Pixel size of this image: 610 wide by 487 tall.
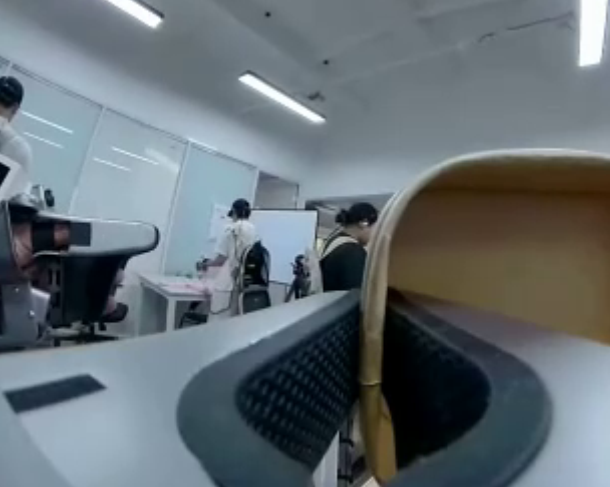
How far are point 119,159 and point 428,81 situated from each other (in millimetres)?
4176

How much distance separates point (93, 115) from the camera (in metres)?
3.09

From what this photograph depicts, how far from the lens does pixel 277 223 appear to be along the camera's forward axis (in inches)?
156.67

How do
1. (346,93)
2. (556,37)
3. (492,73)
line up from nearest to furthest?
(556,37) < (492,73) < (346,93)

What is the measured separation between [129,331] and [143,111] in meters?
2.58

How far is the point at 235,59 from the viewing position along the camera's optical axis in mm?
3749

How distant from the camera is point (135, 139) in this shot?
11.321 feet

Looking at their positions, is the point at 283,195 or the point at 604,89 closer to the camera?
the point at 604,89

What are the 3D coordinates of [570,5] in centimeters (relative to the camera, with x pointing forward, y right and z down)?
(164.3, 261.9, -224.5)

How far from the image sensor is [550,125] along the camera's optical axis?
2689mm

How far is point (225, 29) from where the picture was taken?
3.16m

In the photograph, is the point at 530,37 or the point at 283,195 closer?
the point at 530,37

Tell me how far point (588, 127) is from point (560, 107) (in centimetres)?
43.1

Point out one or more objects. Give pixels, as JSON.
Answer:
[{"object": "container", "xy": [538, 253]}]

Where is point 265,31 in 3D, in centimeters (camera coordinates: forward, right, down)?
(311.5, -58.9, -248.6)

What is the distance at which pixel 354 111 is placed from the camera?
15.054 feet

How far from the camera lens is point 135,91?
3325mm

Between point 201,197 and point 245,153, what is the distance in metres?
0.94
